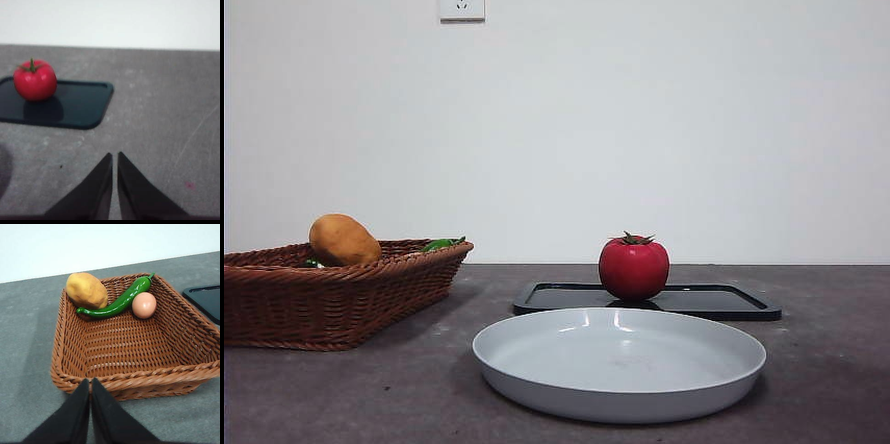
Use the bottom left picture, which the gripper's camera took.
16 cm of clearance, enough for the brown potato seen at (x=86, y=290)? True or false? True.
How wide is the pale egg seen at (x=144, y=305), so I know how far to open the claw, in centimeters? 4.3 cm.
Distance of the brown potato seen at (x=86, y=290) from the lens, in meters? 0.356 m.
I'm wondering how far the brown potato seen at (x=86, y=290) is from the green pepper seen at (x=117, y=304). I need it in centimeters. 7.0 cm.
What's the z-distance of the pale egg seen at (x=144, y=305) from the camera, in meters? 0.360 m.
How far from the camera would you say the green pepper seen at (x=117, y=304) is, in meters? 0.392 m.
